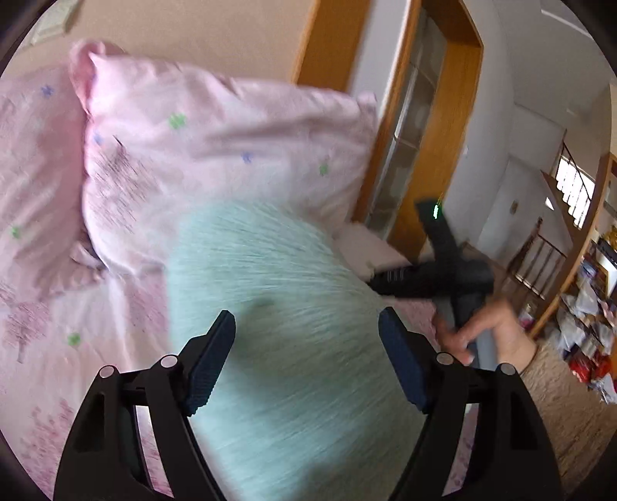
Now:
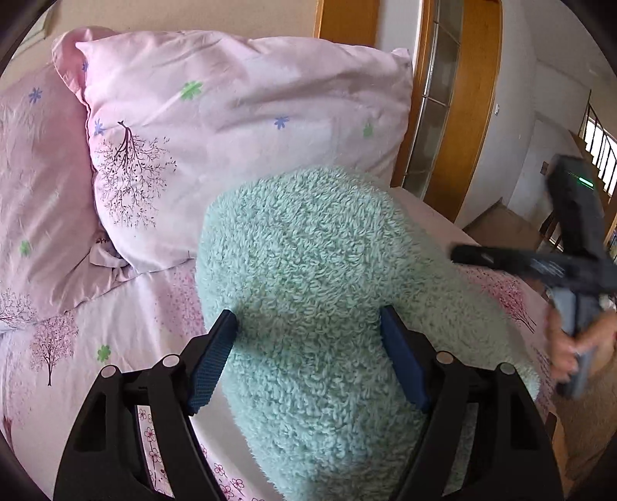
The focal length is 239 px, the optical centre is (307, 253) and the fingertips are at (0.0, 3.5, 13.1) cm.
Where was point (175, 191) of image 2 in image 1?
[152, 206]
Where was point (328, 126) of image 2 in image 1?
[287, 164]
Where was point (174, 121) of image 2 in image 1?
[160, 145]
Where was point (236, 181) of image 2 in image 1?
[205, 204]
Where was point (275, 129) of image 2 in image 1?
[242, 162]
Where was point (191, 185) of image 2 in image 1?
[166, 203]
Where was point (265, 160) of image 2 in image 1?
[230, 189]
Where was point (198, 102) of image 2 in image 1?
[181, 132]
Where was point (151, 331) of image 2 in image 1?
[118, 326]
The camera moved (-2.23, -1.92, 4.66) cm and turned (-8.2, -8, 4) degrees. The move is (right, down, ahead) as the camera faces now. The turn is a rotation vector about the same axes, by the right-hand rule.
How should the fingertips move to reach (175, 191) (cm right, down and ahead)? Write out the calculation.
Match in image 1: (152, 206)
Lens distortion: too large to triangulate
Depth by eye: about 26.5 cm
Right of the camera: about -16.8 cm
Down from the camera: about -7.9 cm
Offset = (right, down, depth) - fingertips = (-16.8, -7.9, 26.5) - (0.0, 3.5, 13.1) = (-16.8, -11.4, 13.4) cm
Between the fingers? no
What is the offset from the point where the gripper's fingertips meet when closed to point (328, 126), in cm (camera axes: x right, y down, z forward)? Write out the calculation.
Match in image 1: (287, 164)
Lens distortion: too large to triangulate
Depth by eye: about 29.5 cm
Right of the camera: about 2.9 cm
Down from the camera: about -17.4 cm
Offset = (right, down, depth) - fingertips = (2.9, -17.4, 29.5) - (0.0, 3.5, 13.1) = (2.9, -20.9, 16.4) cm
Between the fingers? no
